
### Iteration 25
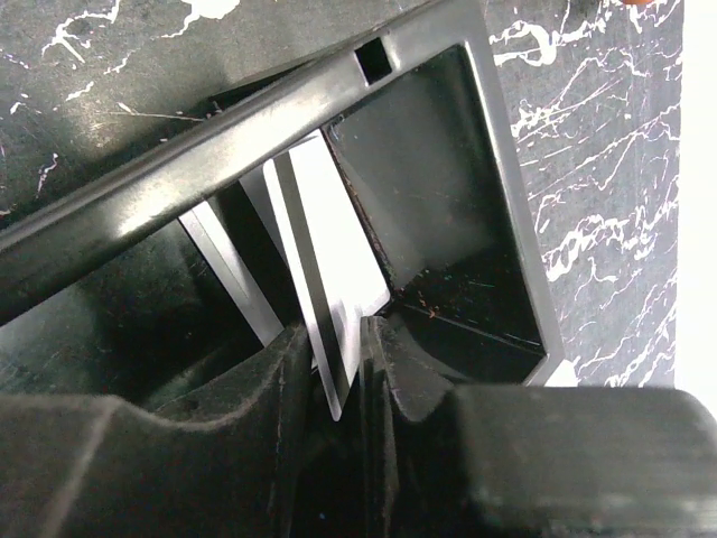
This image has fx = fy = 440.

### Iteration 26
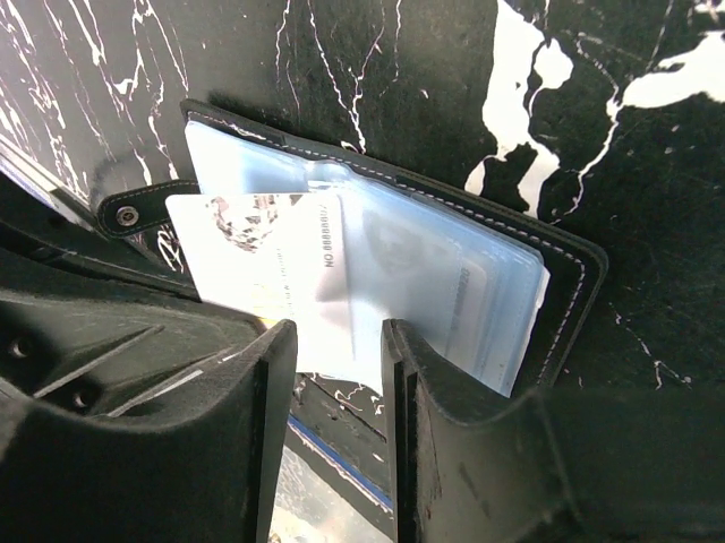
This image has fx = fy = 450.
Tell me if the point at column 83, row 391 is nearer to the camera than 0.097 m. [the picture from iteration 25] Nope
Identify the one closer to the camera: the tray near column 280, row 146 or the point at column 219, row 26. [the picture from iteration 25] The tray near column 280, row 146
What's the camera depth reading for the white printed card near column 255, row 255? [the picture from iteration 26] 0.153 m
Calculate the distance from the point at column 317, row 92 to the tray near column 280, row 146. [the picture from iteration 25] 0.012 m
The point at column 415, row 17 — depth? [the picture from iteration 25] 0.086 m
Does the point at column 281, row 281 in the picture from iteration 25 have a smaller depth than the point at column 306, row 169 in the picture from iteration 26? Nope
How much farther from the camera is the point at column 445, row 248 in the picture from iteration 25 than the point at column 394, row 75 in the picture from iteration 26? 0.039 m
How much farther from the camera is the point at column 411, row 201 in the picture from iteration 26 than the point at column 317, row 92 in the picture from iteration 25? 0.043 m
